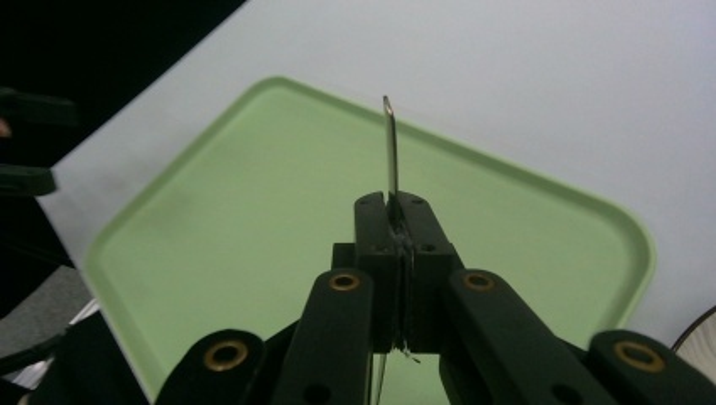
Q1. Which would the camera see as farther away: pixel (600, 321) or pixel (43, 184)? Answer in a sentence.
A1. Checking pixel (600, 321) against pixel (43, 184), the farther from the camera turns out to be pixel (43, 184).

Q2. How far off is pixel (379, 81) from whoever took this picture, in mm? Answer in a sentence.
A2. The estimated depth of pixel (379, 81) from the camera is 356 mm.

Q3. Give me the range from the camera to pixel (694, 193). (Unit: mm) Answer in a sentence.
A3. The distance between the lens and pixel (694, 193) is 214 mm.

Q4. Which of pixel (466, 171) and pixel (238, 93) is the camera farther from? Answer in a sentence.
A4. Of pixel (466, 171) and pixel (238, 93), the more distant from the viewpoint is pixel (238, 93).

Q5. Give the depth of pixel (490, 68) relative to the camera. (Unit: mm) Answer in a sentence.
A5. The estimated depth of pixel (490, 68) from the camera is 318 mm.

